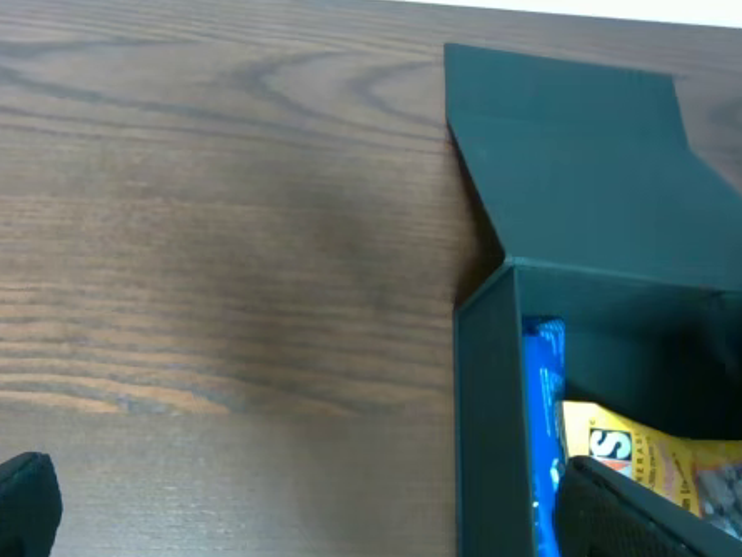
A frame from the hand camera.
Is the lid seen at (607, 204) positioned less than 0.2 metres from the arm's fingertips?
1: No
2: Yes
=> 1
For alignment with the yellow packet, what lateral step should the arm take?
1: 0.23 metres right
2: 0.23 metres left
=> 1
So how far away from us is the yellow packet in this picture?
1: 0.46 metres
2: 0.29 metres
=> 2
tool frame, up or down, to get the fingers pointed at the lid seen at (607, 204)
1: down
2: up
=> 1
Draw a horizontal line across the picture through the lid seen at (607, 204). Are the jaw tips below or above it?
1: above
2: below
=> 2
